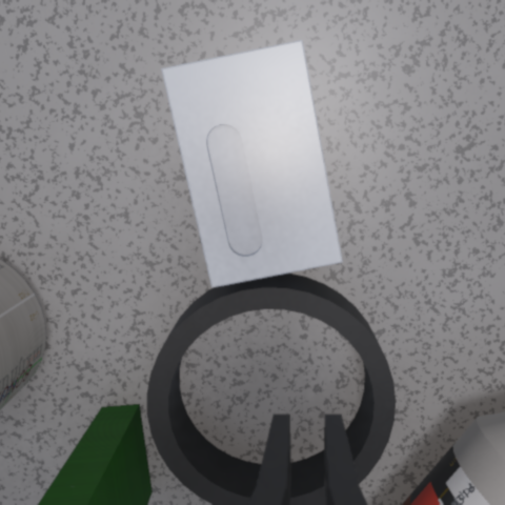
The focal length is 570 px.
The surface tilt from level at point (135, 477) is 90 deg.
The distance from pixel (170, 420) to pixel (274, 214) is 8.9 cm.
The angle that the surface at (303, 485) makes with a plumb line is 0 deg.
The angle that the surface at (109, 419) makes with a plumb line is 0 deg.
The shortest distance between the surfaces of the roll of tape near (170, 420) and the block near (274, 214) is 0.6 cm.
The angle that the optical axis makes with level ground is 78 deg.
